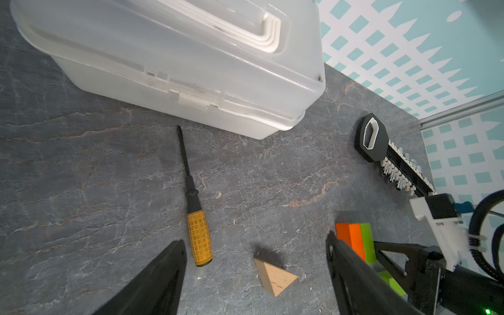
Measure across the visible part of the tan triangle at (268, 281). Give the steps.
Actual size ~ 3.3 cm
Endpoints: (265, 290), (276, 266)
Size in pixels = sqrt((276 - 265)**2 + (290 - 266)**2) = 26 px
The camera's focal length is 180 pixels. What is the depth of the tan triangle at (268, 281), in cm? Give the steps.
Depth = focal length * actual size / size in pixels = 180 * 3.3 / 26 = 22.8 cm
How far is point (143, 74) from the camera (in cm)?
15.8
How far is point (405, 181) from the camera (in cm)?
43.0
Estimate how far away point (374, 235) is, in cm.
37.1
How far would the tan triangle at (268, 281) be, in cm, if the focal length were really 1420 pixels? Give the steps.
Depth = focal length * actual size / size in pixels = 1420 * 3.3 / 26 = 180.2 cm
